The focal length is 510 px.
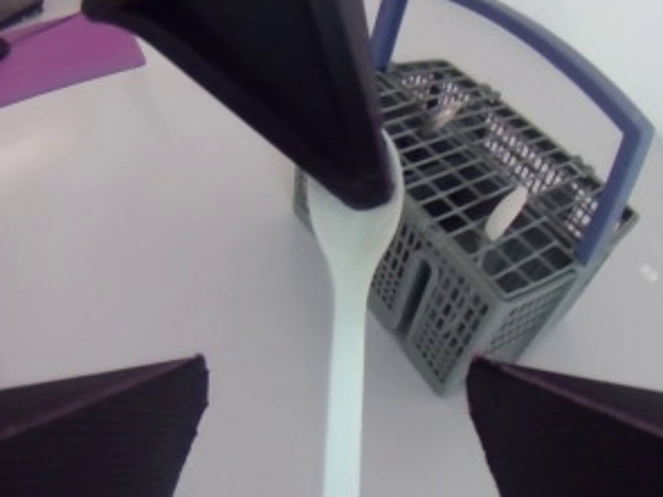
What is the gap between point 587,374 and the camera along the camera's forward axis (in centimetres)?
35.4

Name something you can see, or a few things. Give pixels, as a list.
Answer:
- long white plastic utensil (344, 345)

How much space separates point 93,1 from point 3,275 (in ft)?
1.213

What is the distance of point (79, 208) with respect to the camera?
0.418 m

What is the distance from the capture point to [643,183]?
533 millimetres

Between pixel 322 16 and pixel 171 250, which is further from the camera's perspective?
pixel 171 250

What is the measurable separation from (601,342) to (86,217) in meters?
0.450

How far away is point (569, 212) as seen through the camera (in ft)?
0.972

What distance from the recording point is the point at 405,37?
709 millimetres

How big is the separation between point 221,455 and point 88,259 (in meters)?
0.196

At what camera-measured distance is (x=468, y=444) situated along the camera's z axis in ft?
1.021

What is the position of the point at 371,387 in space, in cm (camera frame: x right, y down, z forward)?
(2.7, 9.4, 33.5)

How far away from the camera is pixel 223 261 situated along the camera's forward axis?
0.396 meters

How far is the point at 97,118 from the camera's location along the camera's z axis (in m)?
0.508

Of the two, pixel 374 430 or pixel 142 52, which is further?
pixel 142 52

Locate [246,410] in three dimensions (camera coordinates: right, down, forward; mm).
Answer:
(-55, 105, 316)

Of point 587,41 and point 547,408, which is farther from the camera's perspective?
point 587,41

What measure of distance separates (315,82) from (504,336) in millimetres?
232
